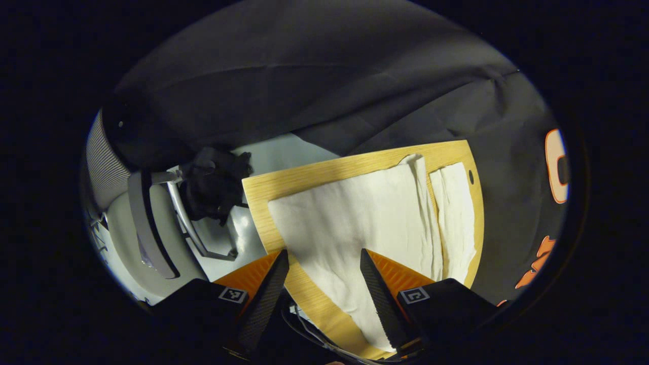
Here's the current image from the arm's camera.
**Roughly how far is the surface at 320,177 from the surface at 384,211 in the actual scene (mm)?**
95 mm

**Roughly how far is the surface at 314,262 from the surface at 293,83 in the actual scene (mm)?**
475 mm

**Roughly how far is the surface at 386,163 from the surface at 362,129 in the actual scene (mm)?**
572 mm

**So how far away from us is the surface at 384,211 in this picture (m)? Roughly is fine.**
0.19 m

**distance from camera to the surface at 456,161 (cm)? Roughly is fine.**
34 cm

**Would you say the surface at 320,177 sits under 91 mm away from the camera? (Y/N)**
N

